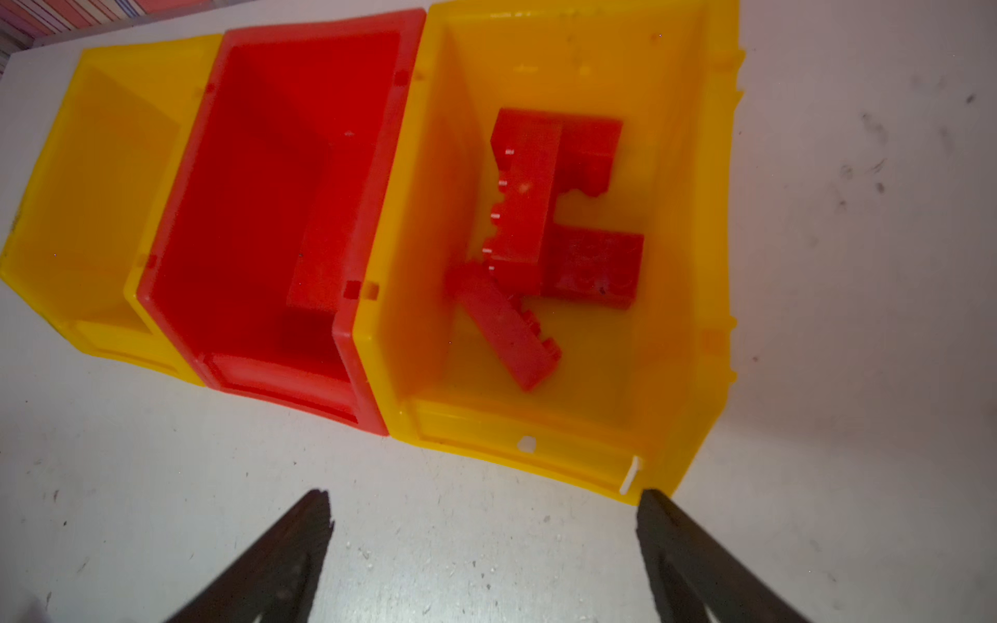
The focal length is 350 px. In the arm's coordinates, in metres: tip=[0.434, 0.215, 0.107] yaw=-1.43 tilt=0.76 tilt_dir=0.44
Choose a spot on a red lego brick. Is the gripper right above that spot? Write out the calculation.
Red lego brick: at (510, 329)
Going straight down, the gripper lands at: (512, 471)
Gap right in the image ≈ 0.001 m
Gap up in the image ≈ 0.057 m
Image right, in the arm's axes = (cos(yaw), sin(yaw)) = (cos(-1.43), sin(-1.43)) = (0.140, -0.990)
Image up, in the arm's axes = (-sin(yaw), cos(yaw)) = (0.990, 0.140)
Move = gap right × image right + gap up × image up = 0.001 × (0.140, -0.990) + 0.057 × (0.990, 0.140) = (0.057, 0.007) m
New position = tip + move = (0.434, 0.215) + (0.057, 0.007) = (0.491, 0.222) m
Length of the move = √(0.057² + 0.007²) = 0.057 m
Lined up (within 0.02 m)? 0.057 ≥ 0.02, so no
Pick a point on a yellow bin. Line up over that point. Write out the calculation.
Yellow bin: at (74, 258)
Going straight down, the gripper lands at: (512, 471)
Gap right in the image ≈ -0.278 m
Gap up in the image ≈ 0.113 m
Image right, in the arm's axes = (cos(yaw), sin(yaw)) = (cos(-1.43), sin(-1.43)) = (0.140, -0.990)
Image up, in the arm's axes = (-sin(yaw), cos(yaw)) = (0.990, 0.140)
Move = gap right × image right + gap up × image up = -0.278 × (0.140, -0.990) + 0.113 × (0.990, 0.140) = (0.073, 0.291) m
New position = tip + move = (0.434, 0.215) + (0.073, 0.291) = (0.507, 0.506) m
Length of the move = √(0.073² + 0.291²) = 0.300 m
Lined up before the move (within 0.02 m)? 0.300 ≥ 0.02, so no
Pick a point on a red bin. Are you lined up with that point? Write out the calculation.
Red bin: at (251, 288)
Going straight down, the gripper lands at: (512, 471)
Gap right in the image ≈ -0.157 m
Gap up in the image ≈ 0.090 m
Image right, in the arm's axes = (cos(yaw), sin(yaw)) = (cos(-1.43), sin(-1.43)) = (0.140, -0.990)
Image up, in the arm's axes = (-sin(yaw), cos(yaw)) = (0.990, 0.140)
Move = gap right × image right + gap up × image up = -0.157 × (0.140, -0.990) + 0.090 × (0.990, 0.140) = (0.067, 0.168) m
New position = tip + move = (0.434, 0.215) + (0.067, 0.168) = (0.501, 0.383) m
Length of the move = √(0.067² + 0.168²) = 0.181 m
Lined up (within 0.02 m)? 0.181 ≥ 0.02, so no
